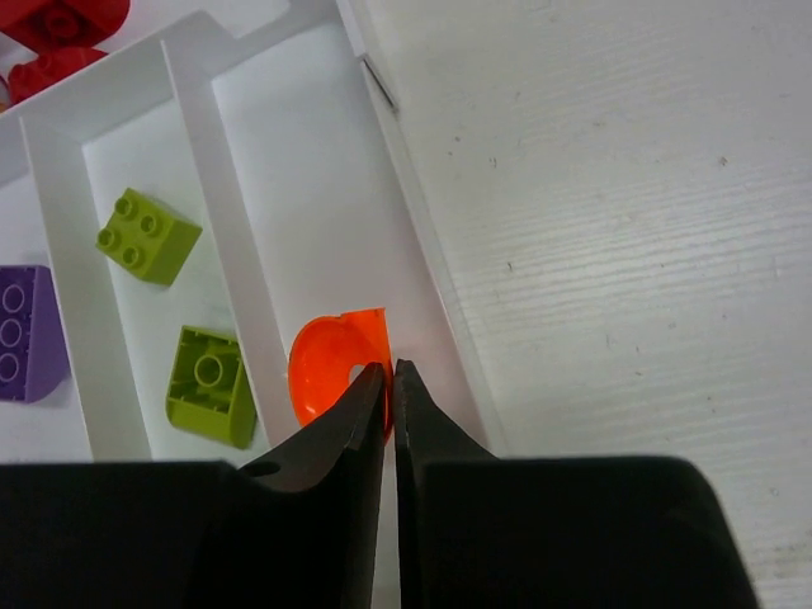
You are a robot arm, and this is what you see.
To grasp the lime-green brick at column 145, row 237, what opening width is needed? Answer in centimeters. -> 3.6cm.
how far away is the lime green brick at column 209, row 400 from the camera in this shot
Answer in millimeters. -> 206mm.
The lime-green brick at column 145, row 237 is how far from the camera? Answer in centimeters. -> 21.9cm.
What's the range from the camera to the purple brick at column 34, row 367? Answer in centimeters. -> 22.6cm.
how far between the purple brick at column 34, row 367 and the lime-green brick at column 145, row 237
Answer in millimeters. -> 80mm.
